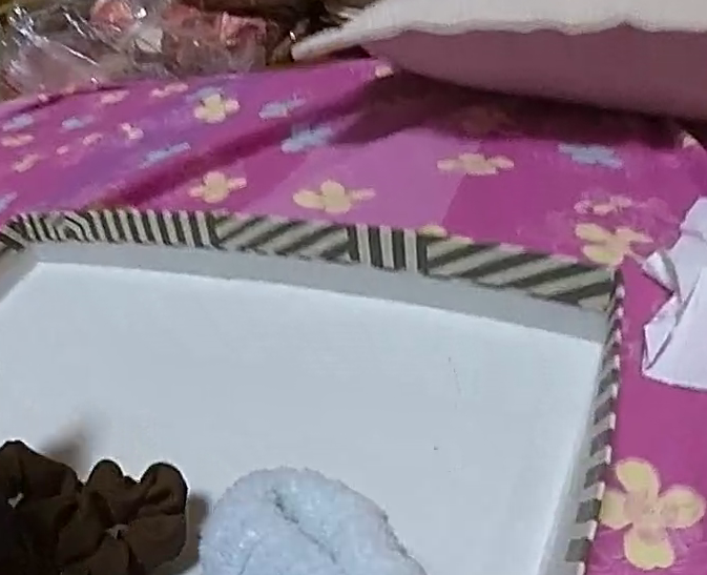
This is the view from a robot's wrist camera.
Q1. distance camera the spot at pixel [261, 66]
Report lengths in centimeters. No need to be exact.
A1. 75

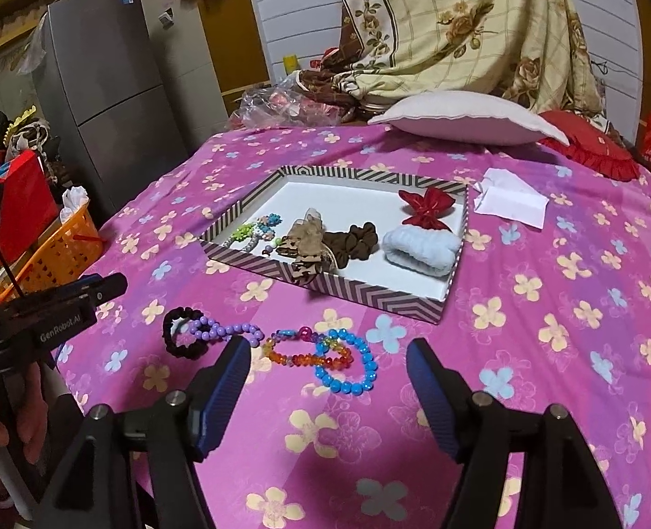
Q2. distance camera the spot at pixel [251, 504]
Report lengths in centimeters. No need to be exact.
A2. 16

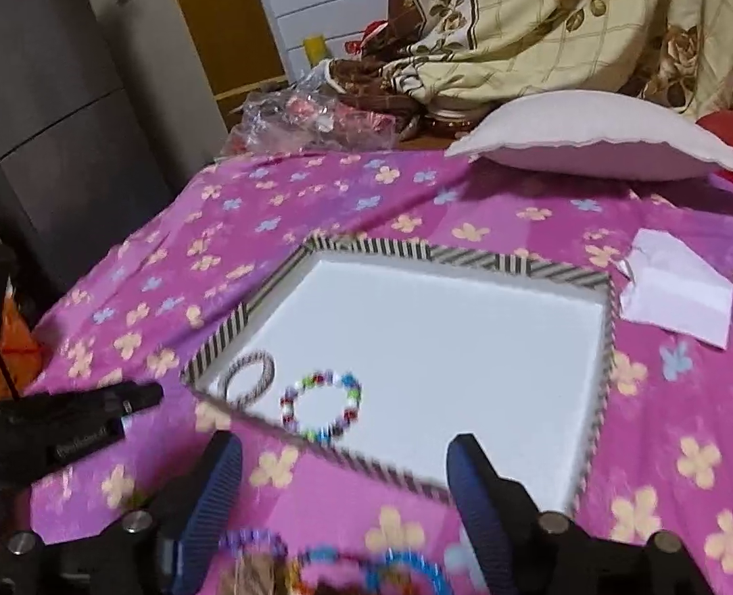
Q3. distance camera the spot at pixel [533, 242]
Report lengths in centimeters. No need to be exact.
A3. 44

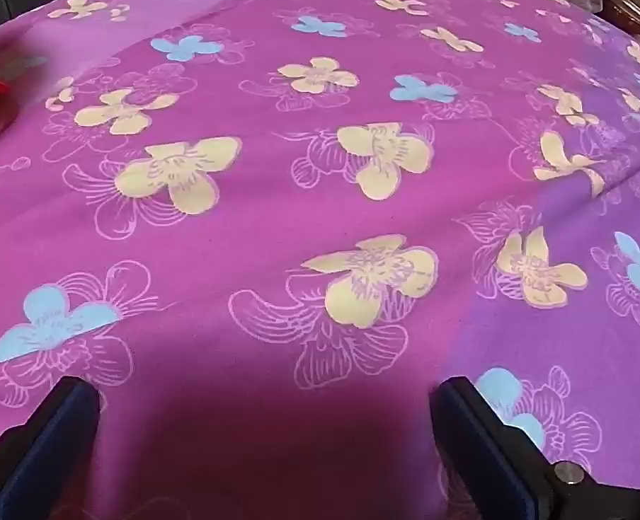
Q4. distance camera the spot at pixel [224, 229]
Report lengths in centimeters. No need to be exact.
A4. 14

